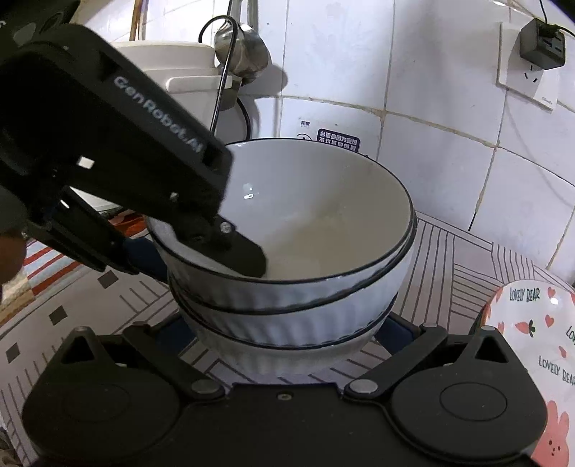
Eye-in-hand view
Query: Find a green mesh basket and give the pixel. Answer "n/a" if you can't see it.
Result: n/a
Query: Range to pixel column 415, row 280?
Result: 20.9 centimetres.
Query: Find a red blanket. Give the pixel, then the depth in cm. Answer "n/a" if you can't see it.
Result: n/a
